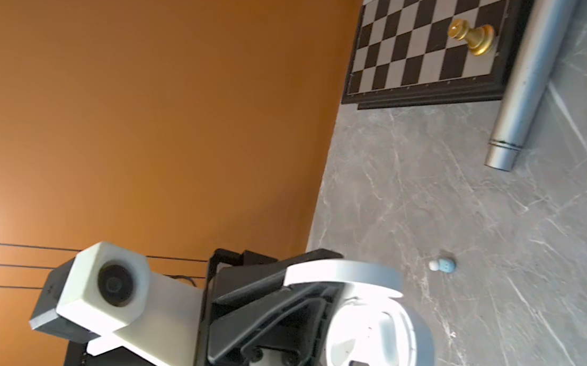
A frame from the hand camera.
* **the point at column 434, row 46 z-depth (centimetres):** 45.0
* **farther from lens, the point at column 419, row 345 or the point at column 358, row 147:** point at column 358, row 147
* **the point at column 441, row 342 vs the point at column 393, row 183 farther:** point at column 393, row 183
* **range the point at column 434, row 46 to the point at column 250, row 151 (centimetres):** 40.4
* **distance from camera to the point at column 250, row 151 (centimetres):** 74.1
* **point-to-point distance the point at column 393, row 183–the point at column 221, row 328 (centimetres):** 39.8
